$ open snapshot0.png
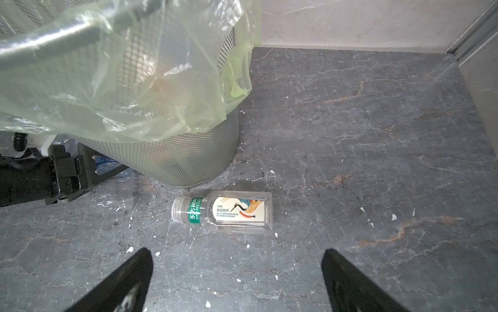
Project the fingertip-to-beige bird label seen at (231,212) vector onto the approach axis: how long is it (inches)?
Still 5.2 inches.
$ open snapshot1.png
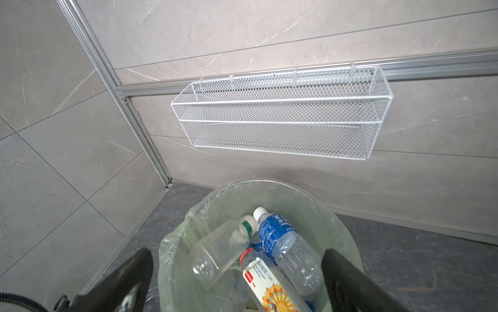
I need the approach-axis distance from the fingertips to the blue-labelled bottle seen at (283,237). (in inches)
About 6.0 inches, forward only.
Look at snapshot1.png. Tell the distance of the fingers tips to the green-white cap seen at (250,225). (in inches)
Around 11.5 inches to the green-white cap seen at (250,225).
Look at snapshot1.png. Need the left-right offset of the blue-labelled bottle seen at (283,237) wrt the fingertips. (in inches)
3.3 inches to the right or so.
